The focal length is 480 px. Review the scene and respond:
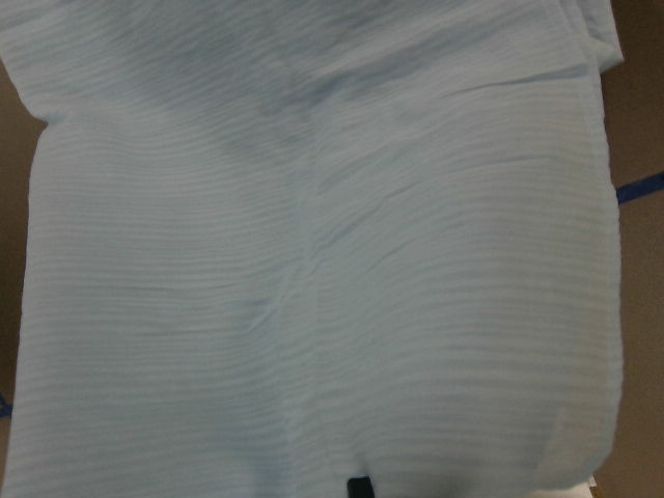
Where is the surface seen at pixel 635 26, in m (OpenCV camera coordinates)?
(0.160, -0.118, 0.253)

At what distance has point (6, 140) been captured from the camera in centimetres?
36.6

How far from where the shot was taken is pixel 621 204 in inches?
11.01

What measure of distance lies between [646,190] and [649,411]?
149 mm

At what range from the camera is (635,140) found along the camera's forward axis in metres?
0.27

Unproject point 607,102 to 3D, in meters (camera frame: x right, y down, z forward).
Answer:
(0.152, -0.081, 0.266)

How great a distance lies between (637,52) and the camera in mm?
256

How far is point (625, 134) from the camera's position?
0.880 feet

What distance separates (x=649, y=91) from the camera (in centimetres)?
26.0

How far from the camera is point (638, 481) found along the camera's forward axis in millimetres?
331

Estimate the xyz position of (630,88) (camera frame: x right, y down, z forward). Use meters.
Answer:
(0.163, -0.087, 0.262)

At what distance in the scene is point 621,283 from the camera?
0.29 m

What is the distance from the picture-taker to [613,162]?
0.27 metres
